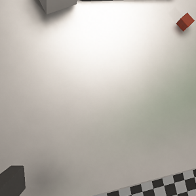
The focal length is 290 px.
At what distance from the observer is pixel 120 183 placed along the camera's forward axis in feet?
1.219

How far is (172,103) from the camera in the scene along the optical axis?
0.408 m

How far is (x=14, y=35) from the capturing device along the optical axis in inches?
15.44

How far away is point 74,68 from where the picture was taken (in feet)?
1.299

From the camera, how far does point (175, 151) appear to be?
0.393 m

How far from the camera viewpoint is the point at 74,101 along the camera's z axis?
0.386m

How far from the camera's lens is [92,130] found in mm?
381

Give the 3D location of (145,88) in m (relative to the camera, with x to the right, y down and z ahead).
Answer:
(0.067, -0.013, 0.406)

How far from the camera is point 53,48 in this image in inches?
15.63

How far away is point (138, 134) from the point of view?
1.279 ft

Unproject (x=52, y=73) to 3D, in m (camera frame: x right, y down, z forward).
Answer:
(-0.058, -0.031, 0.389)
